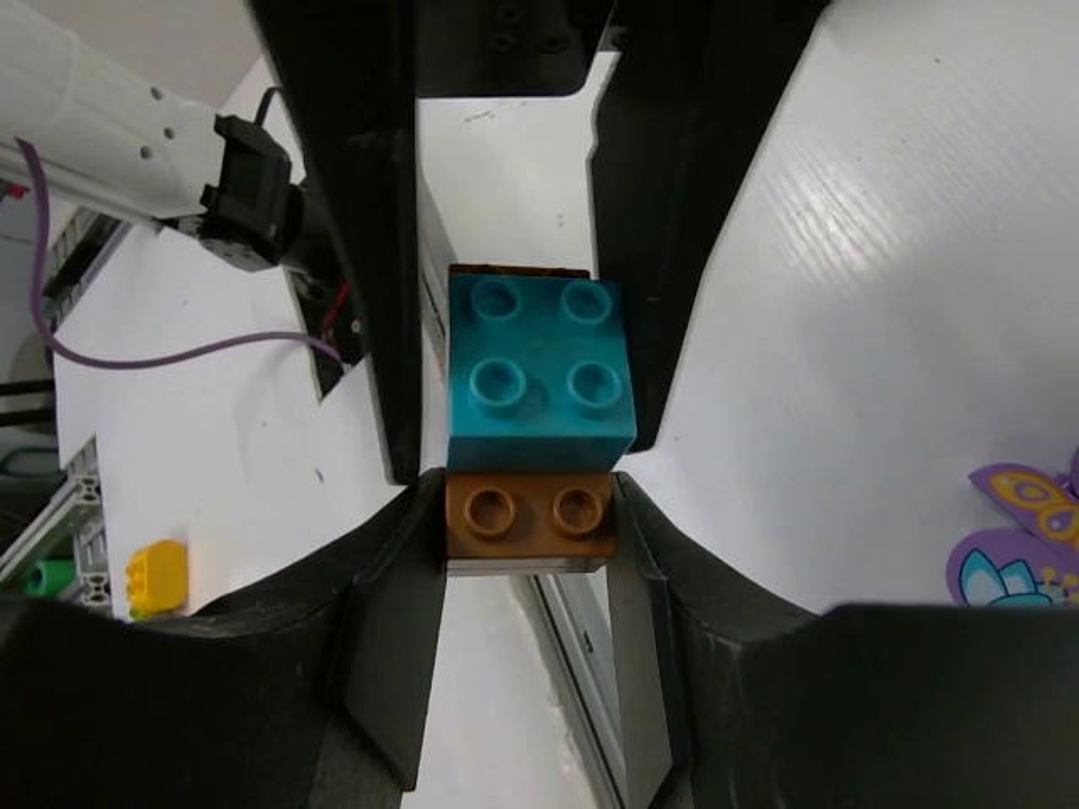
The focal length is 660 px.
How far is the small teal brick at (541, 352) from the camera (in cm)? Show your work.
Real size ≈ 3.5 cm
Edges: (541, 278), (541, 471)
Apparent size = 471 - 278 = 193 px
Distance from the camera = focal length × real size / apparent size = 660 × 3.5 / 193 = 12.0 cm
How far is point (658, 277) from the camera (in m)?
0.11
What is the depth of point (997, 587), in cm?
24.4
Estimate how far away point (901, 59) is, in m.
0.32
